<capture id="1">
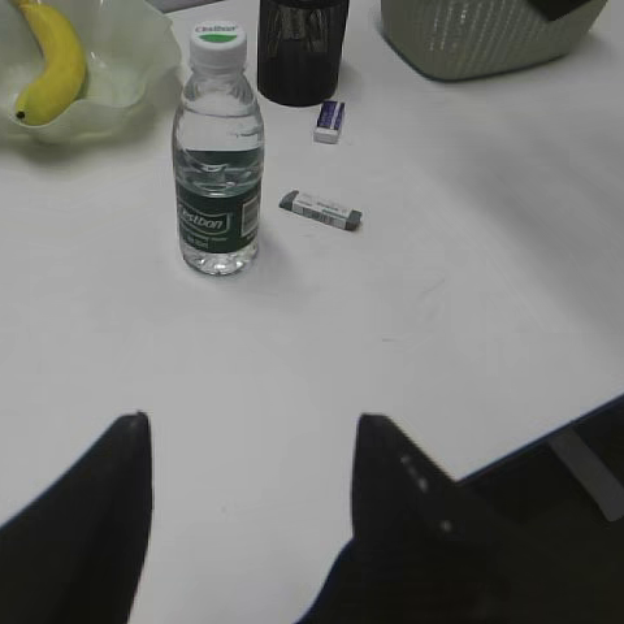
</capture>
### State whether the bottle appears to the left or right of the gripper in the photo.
left

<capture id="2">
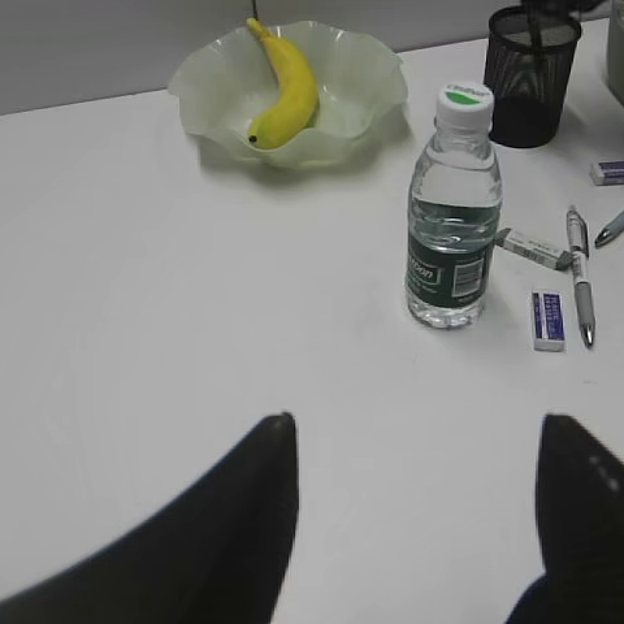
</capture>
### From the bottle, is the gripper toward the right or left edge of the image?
left

